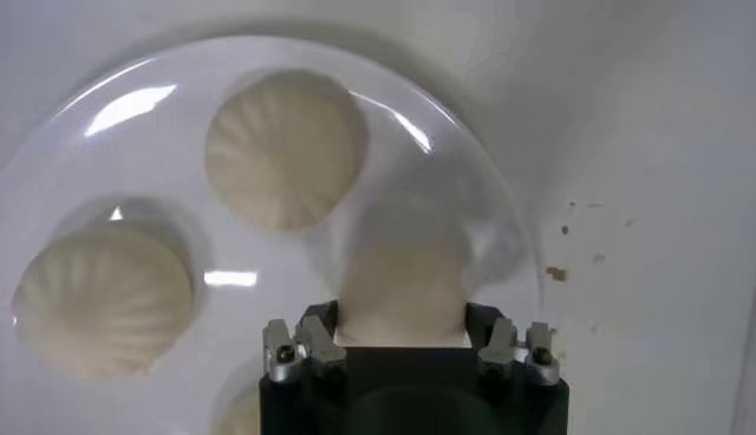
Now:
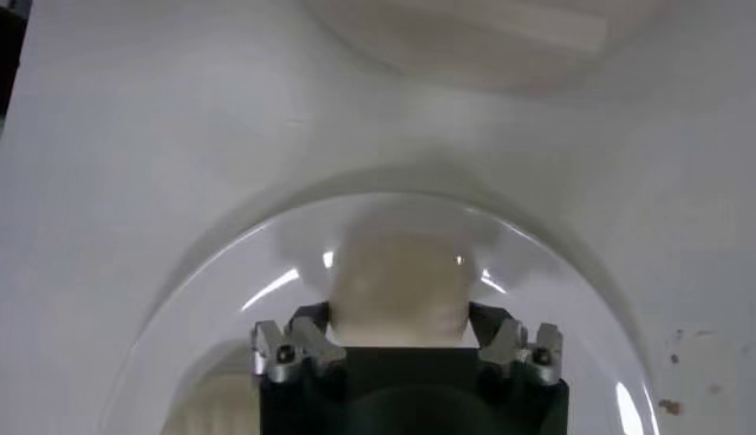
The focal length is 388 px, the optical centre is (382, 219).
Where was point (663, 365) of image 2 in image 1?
[553, 236]
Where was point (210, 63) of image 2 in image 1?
out of view
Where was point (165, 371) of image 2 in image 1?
[39, 229]
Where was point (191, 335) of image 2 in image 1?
[66, 192]
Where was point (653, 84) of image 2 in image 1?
out of view
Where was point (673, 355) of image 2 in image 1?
[564, 226]
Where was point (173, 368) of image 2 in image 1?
[47, 226]
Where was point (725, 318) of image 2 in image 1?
[615, 192]
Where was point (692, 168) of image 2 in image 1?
[599, 41]
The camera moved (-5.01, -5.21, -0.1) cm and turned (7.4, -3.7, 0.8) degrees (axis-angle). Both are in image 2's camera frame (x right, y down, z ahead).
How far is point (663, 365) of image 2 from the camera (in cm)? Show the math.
Match in image 1: (553, 236)
Lens distortion: small
With the camera's turn undone = (553, 236) rotated by (-7.4, 3.7, -0.8) degrees = (587, 285)
Parallax in y = 285 - 365 = -80 px
Pixels from centre = 285 - 219 = 66 px
Depth = (focal length * move down - pixels from centre * move ahead) / parallax = (388 * (-5.21) - 66 * (-0.1)) / (-80) = (-2021.48 - (-6.6)) / (-80) = -2014.88 / (-80) = 25.2 cm
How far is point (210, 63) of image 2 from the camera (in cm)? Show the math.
Match in image 1: out of view, so can't triangulate
Depth: about 25.4 cm
